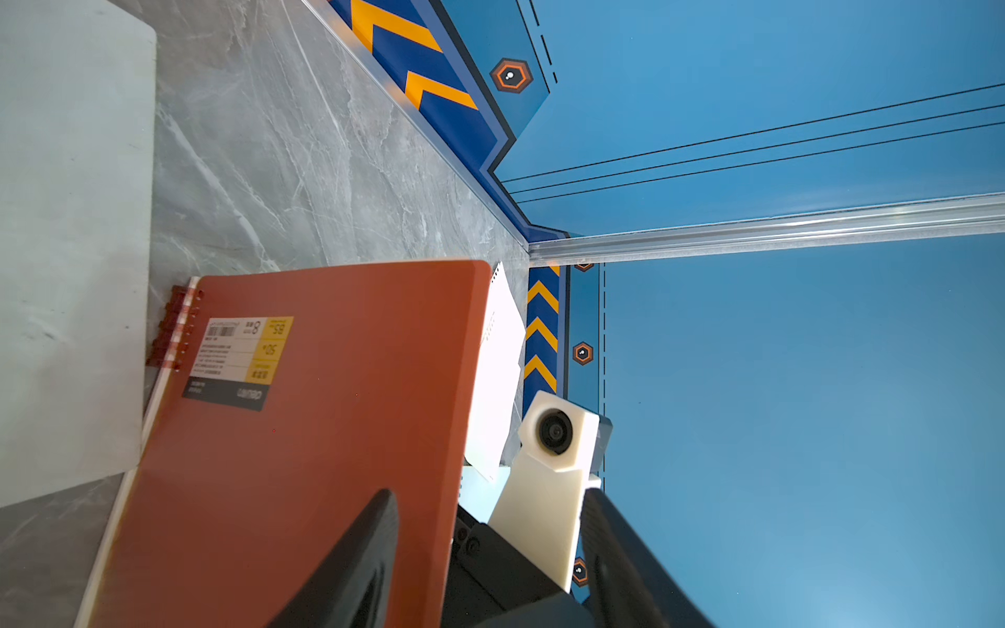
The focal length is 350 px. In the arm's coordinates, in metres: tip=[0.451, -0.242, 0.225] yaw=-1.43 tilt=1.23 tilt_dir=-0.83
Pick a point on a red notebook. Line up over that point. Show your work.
Red notebook: at (315, 404)
Going straight down, the gripper lands at: (120, 433)
Error right in the image ~ 0.016 m
Error up in the image ~ 0.018 m
Image right, in the arm's axes = (cos(yaw), sin(yaw)) = (cos(-1.43), sin(-1.43)) = (0.140, -0.990)
Image up, in the arm's axes = (-sin(yaw), cos(yaw)) = (0.990, 0.140)
Move = error right * image right + error up * image up = 0.016 * (0.140, -0.990) + 0.018 * (0.990, 0.140) = (0.020, -0.013) m
Goal = tip + move = (0.451, -0.242) + (0.020, -0.013) = (0.471, -0.255) m
Distance to move = sqrt(0.020**2 + (-0.013)**2) = 0.024 m
Lined up already (within 0.02 m)? 0.024 >= 0.02, so no
